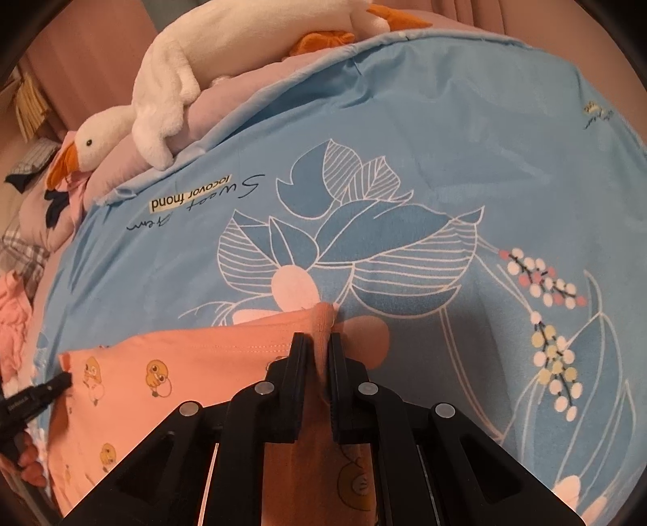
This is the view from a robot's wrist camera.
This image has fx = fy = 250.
Point (389, 329) lies at roughly 12 centimeters from the camera.
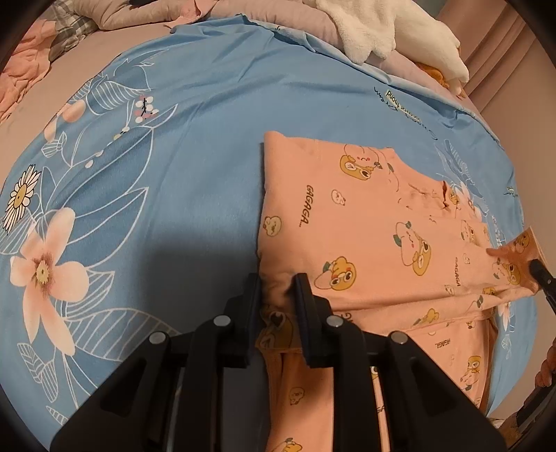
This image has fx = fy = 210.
Point (288, 78) lies at roughly 20 centimeters from the camera.
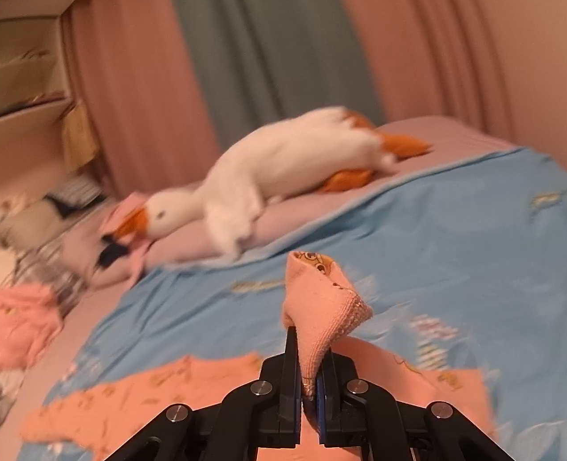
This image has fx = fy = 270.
Point (314, 338) lies at roughly 10 centimeters from the camera.
